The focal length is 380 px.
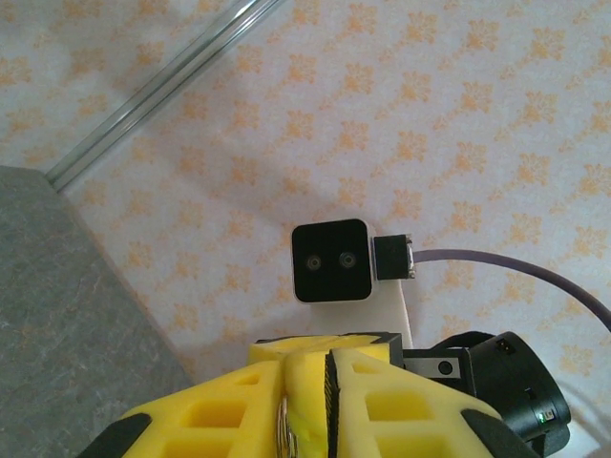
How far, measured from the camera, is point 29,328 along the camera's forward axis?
442 mm

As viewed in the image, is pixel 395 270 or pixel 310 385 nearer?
pixel 310 385

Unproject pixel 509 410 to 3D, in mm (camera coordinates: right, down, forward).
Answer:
(112, 97, 200)

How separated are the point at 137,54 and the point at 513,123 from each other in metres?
0.587

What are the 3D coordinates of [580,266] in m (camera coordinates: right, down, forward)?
(0.437, 0.057, 0.580)

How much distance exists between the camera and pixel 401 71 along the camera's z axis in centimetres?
60.4

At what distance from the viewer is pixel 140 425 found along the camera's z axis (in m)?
0.061

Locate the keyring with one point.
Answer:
(284, 426)

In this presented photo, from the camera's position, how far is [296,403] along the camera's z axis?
0.299 feet

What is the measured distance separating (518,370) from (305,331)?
0.467 metres

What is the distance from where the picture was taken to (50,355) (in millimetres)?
444

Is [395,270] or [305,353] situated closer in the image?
[305,353]

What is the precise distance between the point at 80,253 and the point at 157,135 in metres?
0.238

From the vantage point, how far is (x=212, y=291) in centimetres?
67.0

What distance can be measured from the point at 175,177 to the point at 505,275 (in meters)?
0.580

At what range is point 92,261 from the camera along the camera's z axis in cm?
61.1

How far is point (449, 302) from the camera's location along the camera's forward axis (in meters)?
0.615

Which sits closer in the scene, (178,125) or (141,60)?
(141,60)
